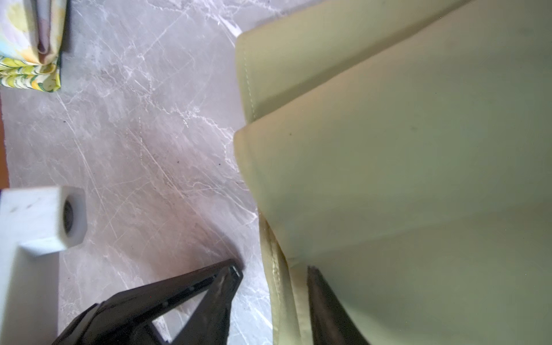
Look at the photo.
<question>How far back from the lens is pixel (399, 323)?
[1] 2.5 cm
[2] 3.8 cm
[3] 8.8 cm
[4] 5.8 cm</question>
<answer>3</answer>
<question>How far back from the lens is pixel (478, 94)?
[1] 3.9 cm
[2] 7.9 cm</question>
<answer>2</answer>
<question>How far back from the lens is pixel (131, 277)?
[1] 20.3 cm
[2] 32.4 cm
[3] 51.8 cm</question>
<answer>1</answer>
<question>How far back from the lens is pixel (181, 170)?
[1] 16.3 cm
[2] 33.2 cm</question>
<answer>1</answer>
